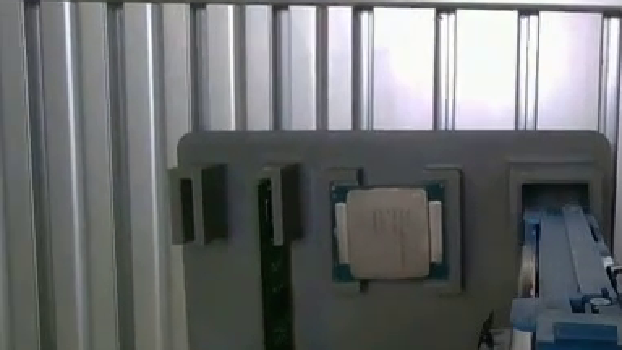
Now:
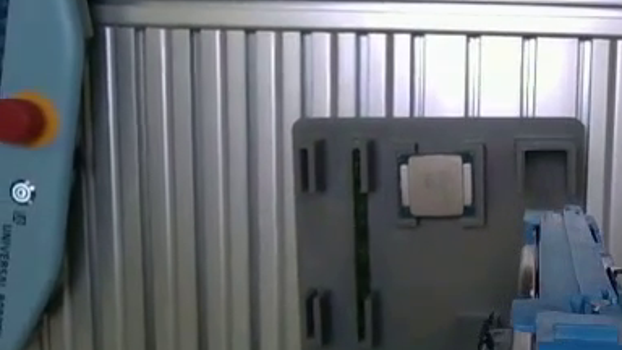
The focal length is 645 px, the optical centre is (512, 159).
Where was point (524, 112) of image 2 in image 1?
[521, 124]
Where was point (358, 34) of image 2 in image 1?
[275, 8]
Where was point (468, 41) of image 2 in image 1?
[439, 17]
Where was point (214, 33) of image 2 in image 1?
[61, 5]
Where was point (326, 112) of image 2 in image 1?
[230, 123]
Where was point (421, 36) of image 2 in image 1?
[369, 10]
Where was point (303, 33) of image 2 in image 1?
[194, 5]
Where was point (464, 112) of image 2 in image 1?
[432, 123]
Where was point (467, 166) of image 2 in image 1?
[435, 204]
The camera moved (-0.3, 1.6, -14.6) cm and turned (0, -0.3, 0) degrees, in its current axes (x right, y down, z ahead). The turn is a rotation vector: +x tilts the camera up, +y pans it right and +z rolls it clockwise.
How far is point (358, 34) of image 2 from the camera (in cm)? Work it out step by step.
Same point in image 1: (275, 8)
Lens distortion: small
Without the rotation = (275, 8) rotated by (0, 0.3, 0) degrees = (279, 8)
Disparity in x = 279 - 358 = -79 px
Pixels from centre = 279 - 512 = -233 px
Depth = (focal length × move right - pixels from centre × move ahead) / disparity = (645 × (-0.3) - (-233) × (-14.6)) / (-79) = (-193.5 - 3401.8) / (-79) = -3595.3 / (-79) = 45.5 cm
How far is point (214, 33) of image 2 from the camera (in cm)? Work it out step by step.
Same point in image 1: (61, 5)
Lens distortion: too large to triangulate
Estimated depth ≈ 44.7 cm
